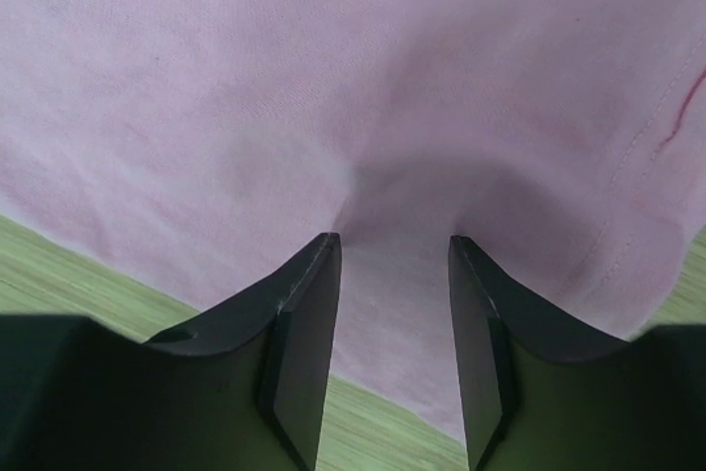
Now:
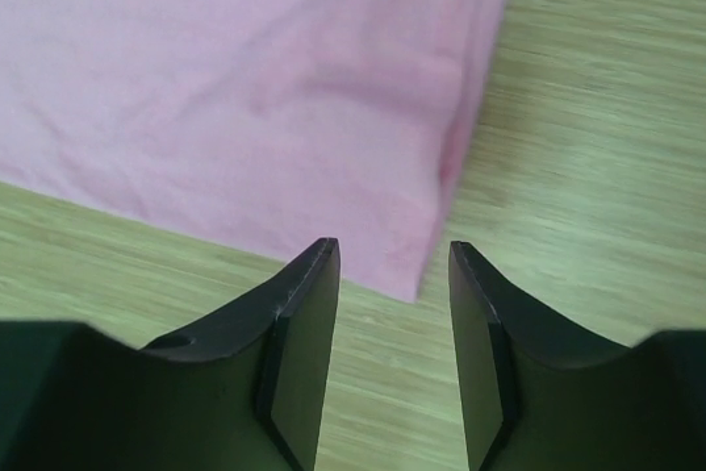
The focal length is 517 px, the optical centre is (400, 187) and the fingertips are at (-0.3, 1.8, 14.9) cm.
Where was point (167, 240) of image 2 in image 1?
[134, 292]
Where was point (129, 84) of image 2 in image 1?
[113, 38]
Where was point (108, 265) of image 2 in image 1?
[27, 300]
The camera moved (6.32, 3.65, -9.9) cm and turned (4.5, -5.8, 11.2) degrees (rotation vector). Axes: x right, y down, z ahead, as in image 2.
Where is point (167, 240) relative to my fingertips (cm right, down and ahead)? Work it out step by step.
In image 1: (134, 292)
Lens distortion: small
Without the rotation = (134, 292) rotated by (-4.5, 5.8, -11.2) degrees = (220, 373)
Disparity in y = 373 − 240 = 133 px
Pixels from centre = 373 − 187 = 186 px
Depth = (focal length × move down − pixels from centre × move ahead) / disparity = (517 × 3.65 − 186 × (-9.9)) / 133 = (1887.05 − (-1841.4)) / 133 = 3728.45 / 133 = 28.0 cm
Right of the camera = (x − centre x) × depth / focal length = (167 − 400) × 28.0 / 517 = -12.6 cm
Down from the camera = (y − centre y) × depth / focal length = (240 − 187) × 28.0 / 517 = 2.9 cm
Offset = (right, down, depth) − fingertips = (-12.6, 2.9, 28.0) − (-0.3, 1.8, 14.9) = (-12.3, 1.1, 13.1) cm
Would the fingertips close on that exact spot? no
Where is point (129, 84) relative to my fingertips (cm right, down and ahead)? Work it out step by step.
In image 1: (113, 38)
Lens distortion: small
Without the rotation = (113, 38) rotated by (-4.5, 5.8, -11.2) degrees = (164, 137)
Disparity in y = 137 − 84 = 53 px
Pixels from centre = 137 − 187 = -50 px
Depth = (focal length × move down − pixels from centre × move ahead) / disparity = (517 × 3.65 − (-50) × (-9.9)) / 53 = (1887.05 − 495) / 53 = 1392.05 / 53 = 26.3 cm
Right of the camera ≈ -13.9 cm
Down from the camera ≈ -5.3 cm
Offset = (right, down, depth) − fingertips = (-13.9, -5.3, 26.3) − (-0.3, 1.8, 14.9) = (-13.6, -7.1, 11.4) cm
Would the fingertips close on that exact spot? no
